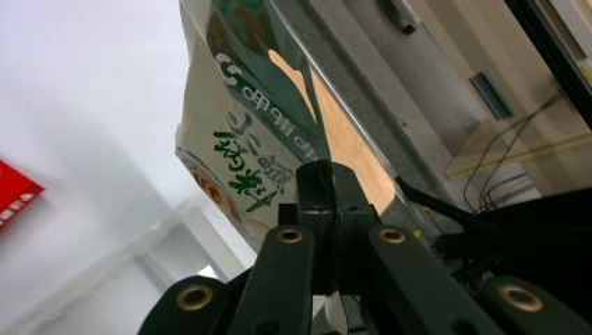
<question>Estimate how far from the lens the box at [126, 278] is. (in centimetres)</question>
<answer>Approximately 27.8 cm.</answer>
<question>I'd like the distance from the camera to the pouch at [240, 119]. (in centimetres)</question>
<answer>The camera is 13.9 cm from the pouch at [240, 119].</answer>
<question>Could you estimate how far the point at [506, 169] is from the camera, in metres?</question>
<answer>Looks like 1.378 m.</answer>
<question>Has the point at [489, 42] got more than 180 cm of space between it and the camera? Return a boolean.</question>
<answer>False</answer>
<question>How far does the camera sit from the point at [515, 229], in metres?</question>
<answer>The depth is 1.041 m.</answer>
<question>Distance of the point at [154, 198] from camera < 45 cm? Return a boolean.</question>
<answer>True</answer>
